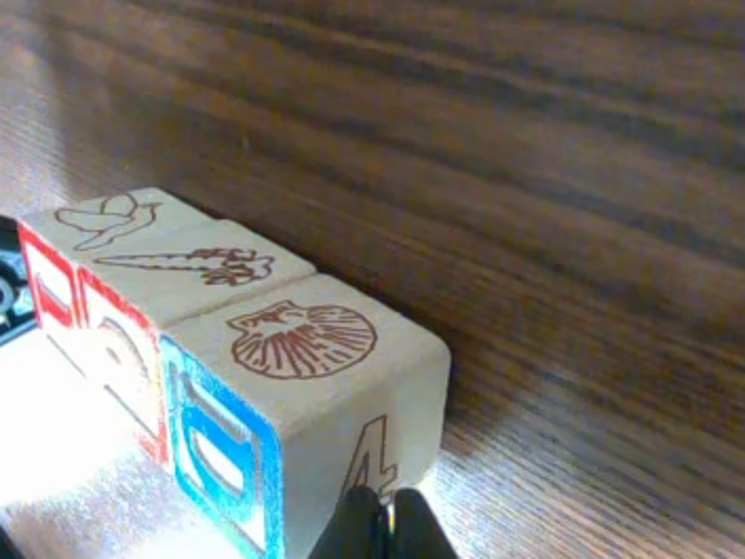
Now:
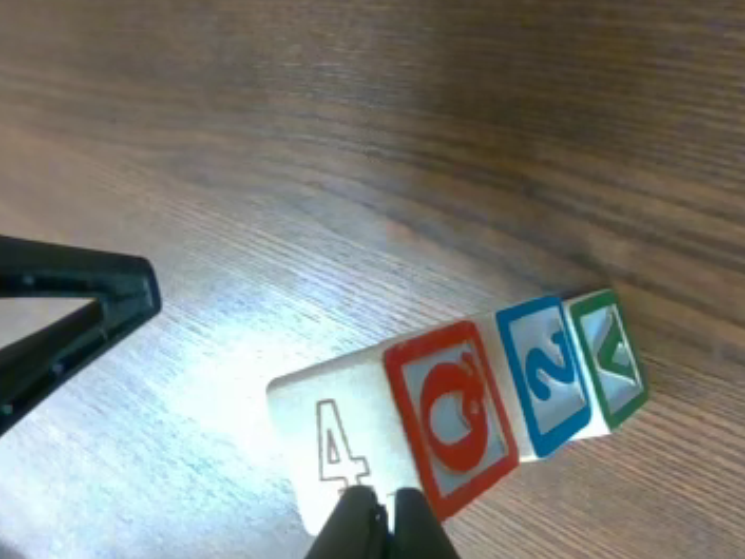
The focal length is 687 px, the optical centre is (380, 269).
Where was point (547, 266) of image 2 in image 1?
[118, 70]
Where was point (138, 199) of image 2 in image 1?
out of view
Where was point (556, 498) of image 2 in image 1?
hidden
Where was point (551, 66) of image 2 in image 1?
out of view
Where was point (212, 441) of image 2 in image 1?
hidden
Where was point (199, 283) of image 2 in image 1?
out of view
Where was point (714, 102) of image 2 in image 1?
out of view
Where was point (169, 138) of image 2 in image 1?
out of view
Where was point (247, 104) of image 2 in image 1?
out of view
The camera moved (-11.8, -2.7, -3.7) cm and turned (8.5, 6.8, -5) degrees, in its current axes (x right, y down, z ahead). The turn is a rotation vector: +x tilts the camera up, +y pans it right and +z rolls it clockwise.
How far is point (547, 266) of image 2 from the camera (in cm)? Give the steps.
In image 1: (118, 70)
Lens distortion: small
With the camera's turn undone = (118, 70) rotated by (-8.5, -6.8, 5) degrees = (46, 144)
Disparity in x = 46 - 547 = -501 px
Pixels from centre = 46 - 380 = -334 px
Depth = (focal length × move right - pixels from centre × move ahead) / disparity = (687 × (-11.8) - (-334) × (-3.7)) / (-501) = (-8106.6 - 1235.8) / (-501) = -9342.4 / (-501) = 18.6 cm
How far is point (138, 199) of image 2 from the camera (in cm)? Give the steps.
In image 1: out of view, so can't triangulate
Depth by eye ≈ 30.2 cm
